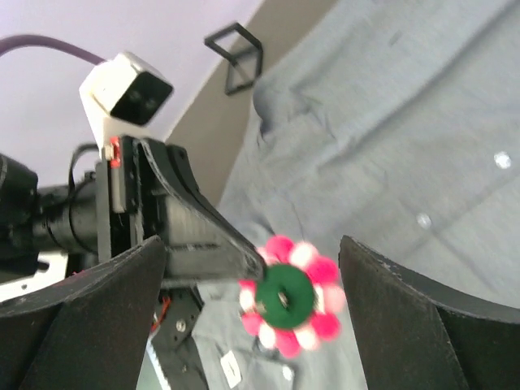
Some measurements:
If a waterline drawn on the image rose steadily from its bottom edge, which of the pale button located at (502,160) or the pink brooch would it reach last?
a. the pale button
b. the pink brooch
a
If the camera may only move in a straight line, which of the pale button located at (502,160) or the pink brooch is the longer trip to bump?
a. the pink brooch
b. the pale button
b
If the robot was trying to centre the garment located at (382,141), did its aim overshoot to the right?
a. no
b. yes
a
Suppose the pale button located at (502,160) leans over sideways onto the pink brooch. Which side of the pale button located at (502,160) should be propped, right or left, camera's view?
a. right
b. left
b
If the pink brooch were perfectly sharp in this shot, would any blur on the pale button located at (502,160) come from it being in front of the focus or behind the focus?
a. in front of the focus
b. behind the focus
b
With the camera turned upside down around its lens axis, which side of the pink brooch would the pale button located at (502,160) be on, left or right?
a. left
b. right
a
